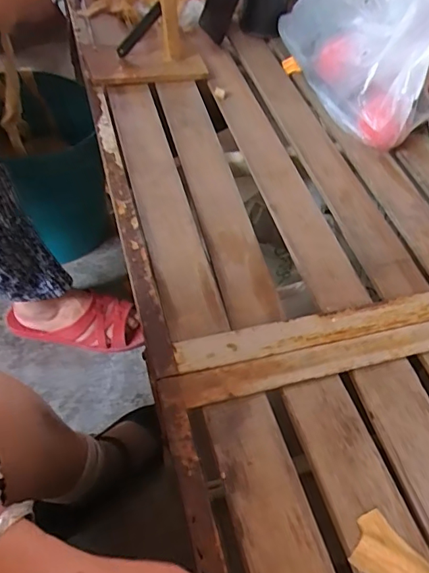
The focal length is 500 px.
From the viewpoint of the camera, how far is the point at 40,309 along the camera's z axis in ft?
2.730

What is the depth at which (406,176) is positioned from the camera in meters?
0.661

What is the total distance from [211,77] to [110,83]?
151mm

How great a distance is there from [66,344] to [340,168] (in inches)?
20.79

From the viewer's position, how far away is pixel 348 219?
0.604m

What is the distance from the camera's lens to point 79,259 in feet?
3.280

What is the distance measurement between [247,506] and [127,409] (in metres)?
0.464

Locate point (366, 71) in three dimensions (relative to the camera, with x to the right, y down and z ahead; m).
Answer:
(0.204, -0.289, 0.654)

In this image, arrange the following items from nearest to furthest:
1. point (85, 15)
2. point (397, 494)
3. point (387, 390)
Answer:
point (397, 494)
point (387, 390)
point (85, 15)

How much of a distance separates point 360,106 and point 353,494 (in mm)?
500

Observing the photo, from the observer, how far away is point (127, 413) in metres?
0.791

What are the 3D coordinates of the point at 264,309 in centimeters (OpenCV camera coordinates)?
(5.2, 2.4, 52.8)

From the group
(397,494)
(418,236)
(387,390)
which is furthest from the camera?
(418,236)

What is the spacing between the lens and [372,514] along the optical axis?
0.374 metres

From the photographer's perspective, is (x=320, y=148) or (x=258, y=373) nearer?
(x=258, y=373)

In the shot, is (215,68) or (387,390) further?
(215,68)

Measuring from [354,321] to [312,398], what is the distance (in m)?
0.103

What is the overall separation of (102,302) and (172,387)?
44.7 centimetres

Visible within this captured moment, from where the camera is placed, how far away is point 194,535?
1.212ft

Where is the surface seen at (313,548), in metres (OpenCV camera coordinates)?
(0.072, 0.189, 0.366)

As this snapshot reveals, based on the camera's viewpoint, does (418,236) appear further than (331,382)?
Yes

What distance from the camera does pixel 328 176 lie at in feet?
2.126

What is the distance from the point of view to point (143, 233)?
0.564 metres
